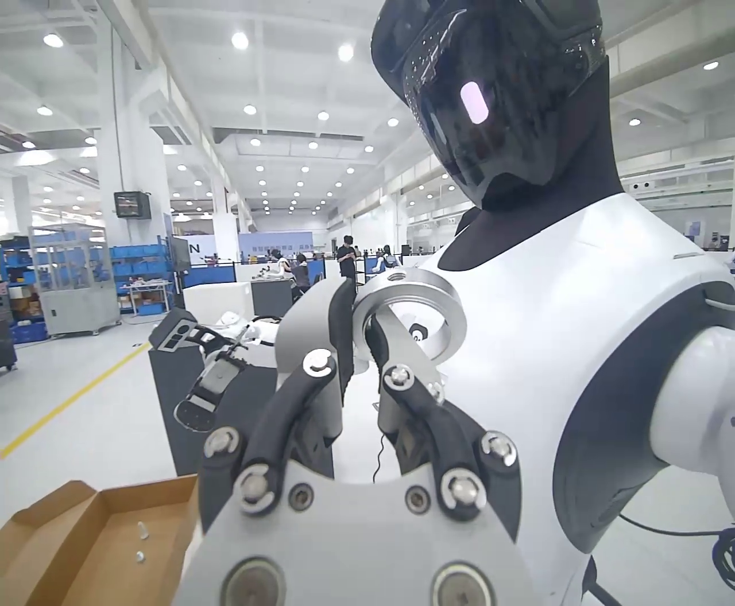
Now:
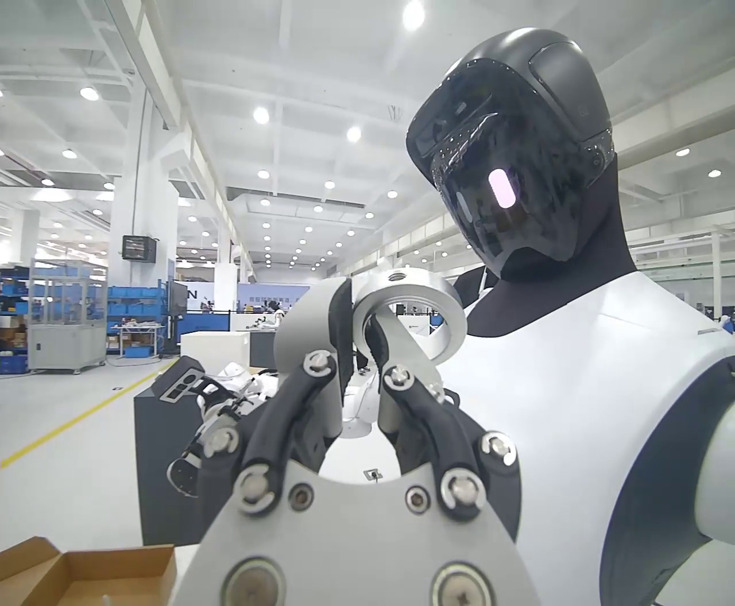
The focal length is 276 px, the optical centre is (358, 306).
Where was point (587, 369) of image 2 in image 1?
[552, 298]
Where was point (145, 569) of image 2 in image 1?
[173, 497]
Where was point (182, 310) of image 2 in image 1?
[186, 265]
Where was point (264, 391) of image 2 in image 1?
[261, 337]
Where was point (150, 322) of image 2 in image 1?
[157, 279]
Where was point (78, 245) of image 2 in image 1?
[72, 207]
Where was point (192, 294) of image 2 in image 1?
[194, 248]
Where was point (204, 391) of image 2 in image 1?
[202, 340]
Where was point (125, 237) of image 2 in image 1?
[116, 195]
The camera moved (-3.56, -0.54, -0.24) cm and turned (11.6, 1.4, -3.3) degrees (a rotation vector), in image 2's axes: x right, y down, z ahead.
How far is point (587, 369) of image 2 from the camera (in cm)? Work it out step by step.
In image 1: (552, 298)
Lens distortion: too large to triangulate
Depth ≈ 19.3 cm
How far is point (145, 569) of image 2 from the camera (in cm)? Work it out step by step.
In image 1: (173, 497)
Lens distortion: too large to triangulate
Depth ≈ 48.6 cm
